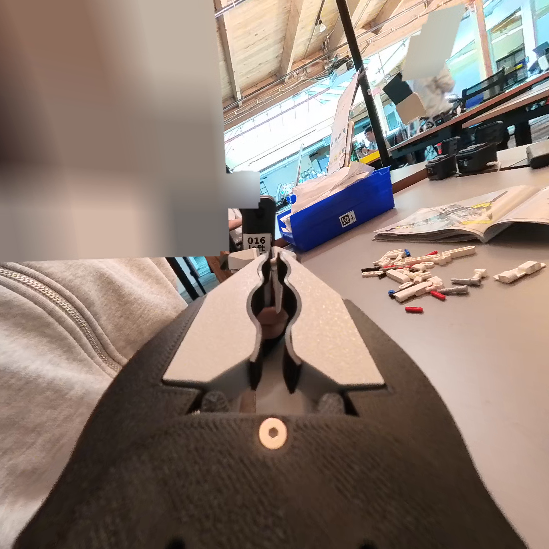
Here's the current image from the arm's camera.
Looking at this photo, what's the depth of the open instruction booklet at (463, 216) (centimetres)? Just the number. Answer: 32.3
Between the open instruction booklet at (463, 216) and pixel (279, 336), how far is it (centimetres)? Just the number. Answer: 30.6
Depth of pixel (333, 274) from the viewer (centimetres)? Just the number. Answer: 40.4
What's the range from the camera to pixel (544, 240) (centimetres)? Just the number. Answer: 23.8
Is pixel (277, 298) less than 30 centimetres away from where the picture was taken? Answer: Yes.
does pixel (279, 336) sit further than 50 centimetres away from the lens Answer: No.
